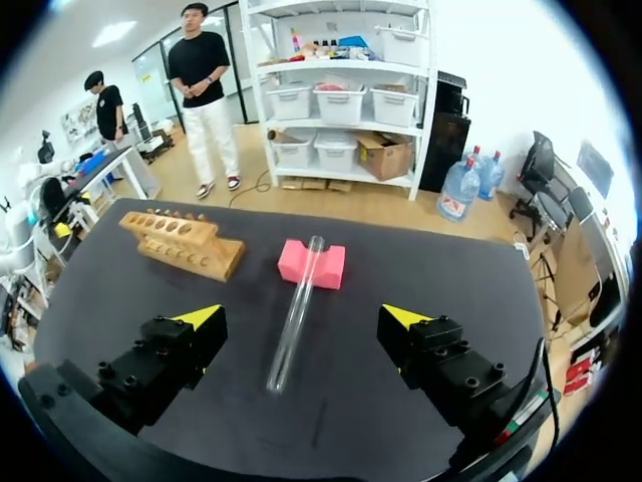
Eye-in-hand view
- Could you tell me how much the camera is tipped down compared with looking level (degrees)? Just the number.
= 50
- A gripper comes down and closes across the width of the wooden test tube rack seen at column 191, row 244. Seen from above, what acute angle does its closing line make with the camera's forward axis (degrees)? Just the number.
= 11
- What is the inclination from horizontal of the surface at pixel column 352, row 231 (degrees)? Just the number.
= 0
